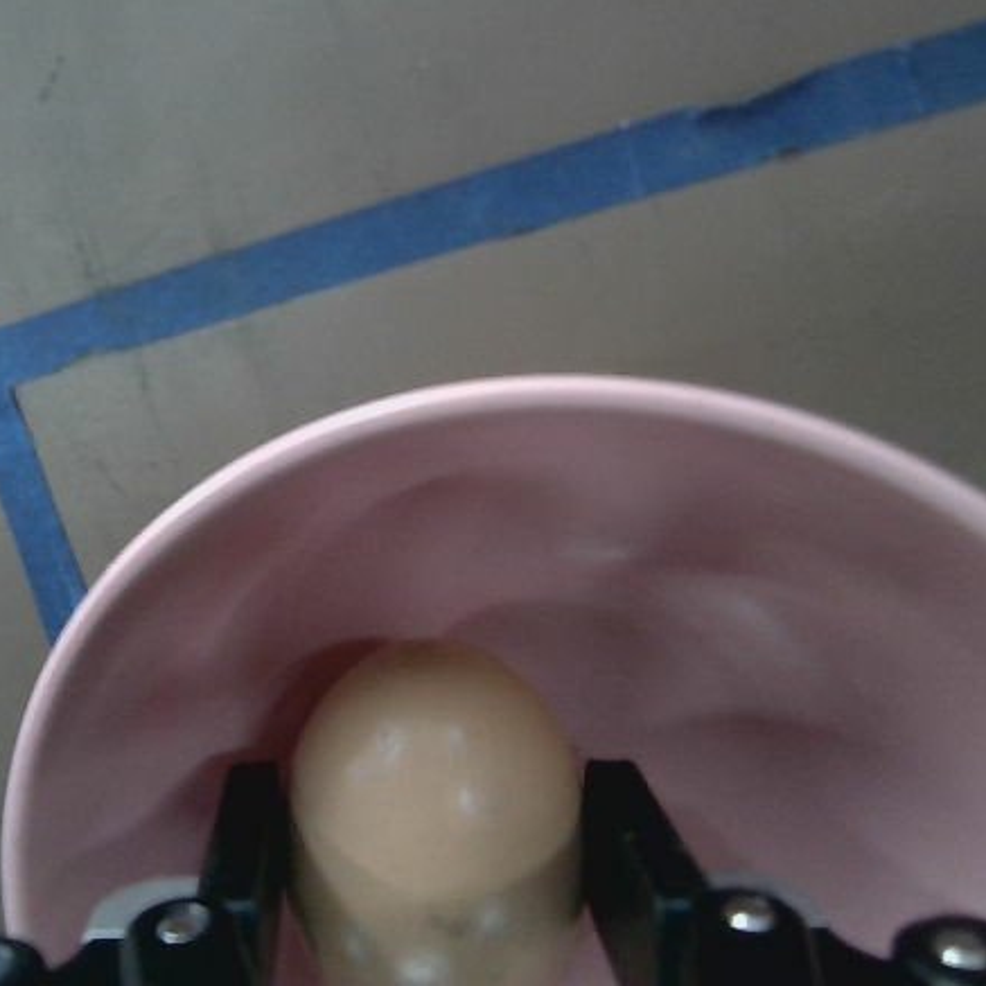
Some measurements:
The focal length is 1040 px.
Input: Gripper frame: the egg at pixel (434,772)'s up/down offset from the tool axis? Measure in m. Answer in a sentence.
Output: For the arm to point straight at the egg at pixel (434,772), its up/down shift in the gripper's own frame is 0.019 m up.
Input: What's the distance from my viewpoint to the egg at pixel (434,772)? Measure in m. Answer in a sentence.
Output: The estimated depth of the egg at pixel (434,772) from the camera is 0.134 m.
